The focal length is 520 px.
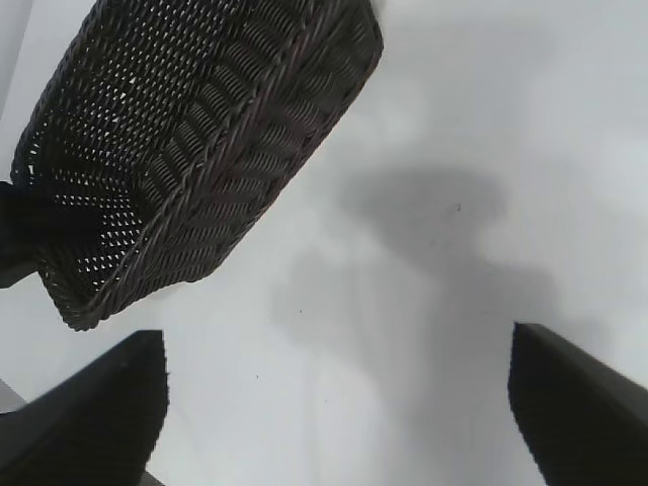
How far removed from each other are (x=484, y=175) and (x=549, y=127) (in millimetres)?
42

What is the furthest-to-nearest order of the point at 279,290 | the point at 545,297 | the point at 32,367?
the point at 32,367, the point at 279,290, the point at 545,297

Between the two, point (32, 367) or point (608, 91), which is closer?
point (608, 91)

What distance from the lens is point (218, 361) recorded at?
368 mm

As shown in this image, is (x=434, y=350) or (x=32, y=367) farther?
(x=32, y=367)

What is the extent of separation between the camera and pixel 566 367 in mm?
96

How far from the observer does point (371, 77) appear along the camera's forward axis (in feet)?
1.170

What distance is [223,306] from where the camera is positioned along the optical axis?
0.377m

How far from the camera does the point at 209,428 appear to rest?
359 mm

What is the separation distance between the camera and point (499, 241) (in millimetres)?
283

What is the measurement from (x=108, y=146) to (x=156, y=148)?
3.5 centimetres

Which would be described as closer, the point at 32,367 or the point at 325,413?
the point at 325,413

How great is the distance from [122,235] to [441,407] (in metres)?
0.269

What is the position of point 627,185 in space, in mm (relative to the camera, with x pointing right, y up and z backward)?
(147, 23, -257)

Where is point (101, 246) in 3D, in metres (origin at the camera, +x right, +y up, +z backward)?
(-0.168, -0.011, -0.390)

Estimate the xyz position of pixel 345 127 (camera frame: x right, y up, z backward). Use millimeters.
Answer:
(13, 72, -358)

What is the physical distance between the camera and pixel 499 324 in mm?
273

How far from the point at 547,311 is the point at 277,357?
0.553 feet

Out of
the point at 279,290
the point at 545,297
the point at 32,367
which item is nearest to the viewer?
the point at 545,297

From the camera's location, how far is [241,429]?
0.344 m

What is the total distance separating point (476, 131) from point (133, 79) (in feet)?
0.850

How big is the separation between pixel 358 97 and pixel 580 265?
18.0cm

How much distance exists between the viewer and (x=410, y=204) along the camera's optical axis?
31.7 centimetres
